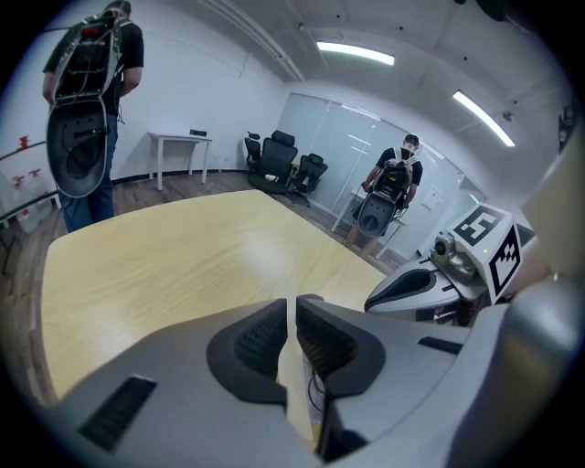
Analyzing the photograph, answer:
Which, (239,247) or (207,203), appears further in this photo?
(207,203)

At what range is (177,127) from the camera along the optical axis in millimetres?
1699

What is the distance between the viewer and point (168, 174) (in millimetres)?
2043

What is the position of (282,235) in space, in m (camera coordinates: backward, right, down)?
(-0.352, -0.020, 0.011)

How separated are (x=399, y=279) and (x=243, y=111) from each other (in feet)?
12.98

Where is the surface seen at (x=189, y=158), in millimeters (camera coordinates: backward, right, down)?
(-2260, -2051, -1471)

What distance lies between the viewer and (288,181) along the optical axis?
2121 millimetres

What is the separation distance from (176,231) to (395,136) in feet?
13.11

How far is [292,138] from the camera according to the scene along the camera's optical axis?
6.504 ft

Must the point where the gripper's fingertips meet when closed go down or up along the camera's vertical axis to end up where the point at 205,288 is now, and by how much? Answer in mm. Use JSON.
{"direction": "down", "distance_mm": 30}

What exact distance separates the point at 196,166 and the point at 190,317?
3.38 meters

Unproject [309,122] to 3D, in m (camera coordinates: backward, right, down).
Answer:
(-3.085, 0.486, -2.837)

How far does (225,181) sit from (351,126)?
10.464 ft

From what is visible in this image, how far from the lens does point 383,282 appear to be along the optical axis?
16.3cm

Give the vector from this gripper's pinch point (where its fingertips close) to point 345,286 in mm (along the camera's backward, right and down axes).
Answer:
(-174, 112, 70)

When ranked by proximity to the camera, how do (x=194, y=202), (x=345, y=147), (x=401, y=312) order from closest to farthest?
(x=401, y=312), (x=194, y=202), (x=345, y=147)

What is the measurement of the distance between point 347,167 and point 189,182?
341.7cm

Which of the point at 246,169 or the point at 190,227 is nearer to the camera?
the point at 190,227

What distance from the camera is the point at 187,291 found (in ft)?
0.53

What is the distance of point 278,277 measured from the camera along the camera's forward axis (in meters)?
0.24

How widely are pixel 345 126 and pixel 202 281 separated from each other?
3941 mm

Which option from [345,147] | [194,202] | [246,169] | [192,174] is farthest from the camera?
[246,169]

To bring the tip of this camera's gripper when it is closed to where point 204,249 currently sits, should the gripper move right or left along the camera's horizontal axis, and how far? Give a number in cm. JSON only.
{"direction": "left", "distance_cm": 16.5}

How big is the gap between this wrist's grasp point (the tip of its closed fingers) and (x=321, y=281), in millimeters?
178

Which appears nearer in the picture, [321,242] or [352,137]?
[321,242]

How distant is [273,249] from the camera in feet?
0.98

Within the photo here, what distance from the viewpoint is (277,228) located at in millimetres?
367
